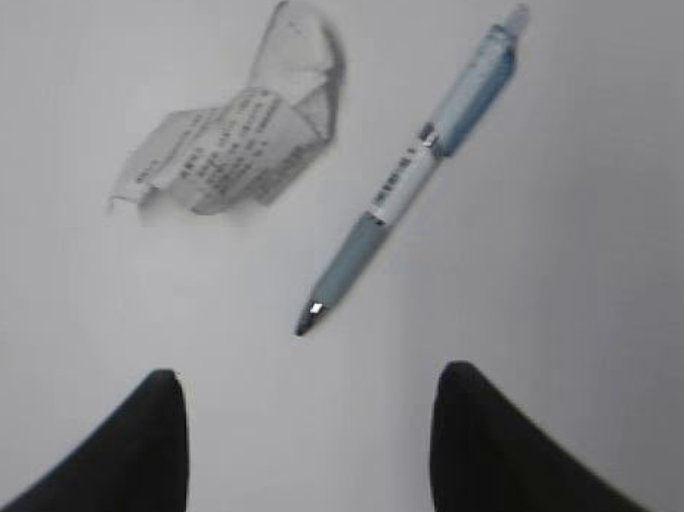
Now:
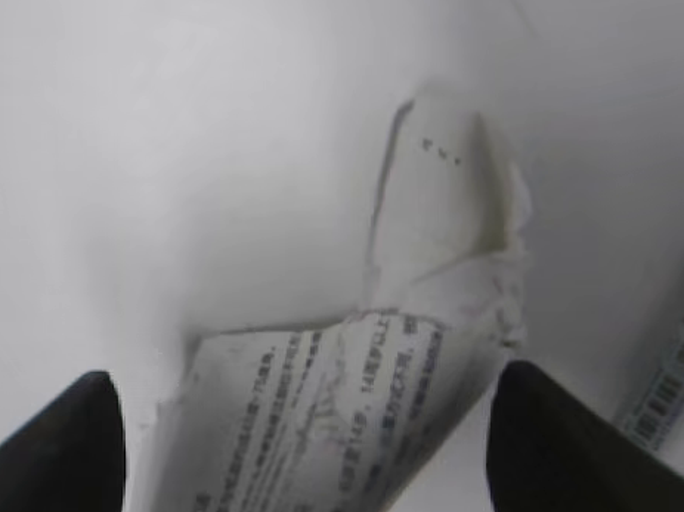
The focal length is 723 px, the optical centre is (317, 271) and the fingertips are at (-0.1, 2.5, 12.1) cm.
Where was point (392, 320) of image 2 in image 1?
[257, 90]
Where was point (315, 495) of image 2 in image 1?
[205, 146]
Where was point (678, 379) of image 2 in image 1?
[397, 174]
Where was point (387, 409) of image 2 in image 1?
[246, 122]
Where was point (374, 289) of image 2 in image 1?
[253, 82]
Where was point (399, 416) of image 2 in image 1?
[252, 126]
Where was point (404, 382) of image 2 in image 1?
[257, 114]
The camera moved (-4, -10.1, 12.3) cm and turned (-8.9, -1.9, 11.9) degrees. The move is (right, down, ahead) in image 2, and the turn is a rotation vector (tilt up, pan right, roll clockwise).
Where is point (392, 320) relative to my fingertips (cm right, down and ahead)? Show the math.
Same point in image 1: (257, 90)
Lens distortion: small
Without the rotation = (257, 90) rotated by (8.9, 1.9, -11.9) degrees = (229, -19)
Disparity in y = -19 - 320 = -339 px
Pixels from centre = -19 - 271 = -290 px
Depth = (focal length * move down - pixels from centre * move ahead) / disparity = (723 * (-10.1) - (-290) * 12.3) / (-339) = (-7302.3 - (-3567)) / (-339) = -3735.3 / (-339) = 11.0 cm
Right of the camera = (x - centre x) * depth / focal length = (392 - 317) * 11.0 / 723 = 1.1 cm
Down from the camera = (y - centre y) * depth / focal length = (320 - 271) * 11.0 / 723 = 0.7 cm
Offset = (right, down, depth) - fingertips = (1.1, 0.7, 11.0) - (-0.1, 2.5, 12.1) = (1.2, -1.8, -1.1) cm
Between the fingers? no
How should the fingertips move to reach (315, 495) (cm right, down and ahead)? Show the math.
Same point in image 1: (205, 146)
Lens distortion: small
Without the rotation = (205, 146) rotated by (8.9, 1.9, -11.9) degrees = (190, 53)
Disparity in y = 53 - 495 = -442 px
Pixels from centre = 53 - 271 = -218 px
Depth = (focal length * move down - pixels from centre * move ahead) / disparity = (723 * (-10.1) - (-218) * 12.3) / (-442) = (-7302.3 - (-2681.4)) / (-442) = -4620.9 / (-442) = 10.5 cm
Right of the camera = (x - centre x) * depth / focal length = (315 - 317) * 10.5 / 723 = 0.0 cm
Down from the camera = (y - centre y) * depth / focal length = (495 - 271) * 10.5 / 723 = 3.3 cm
Offset = (right, down, depth) - fingertips = (0.0, 3.3, 10.5) - (-0.1, 2.5, 12.1) = (0.1, 0.8, -1.6) cm
Between the fingers? yes
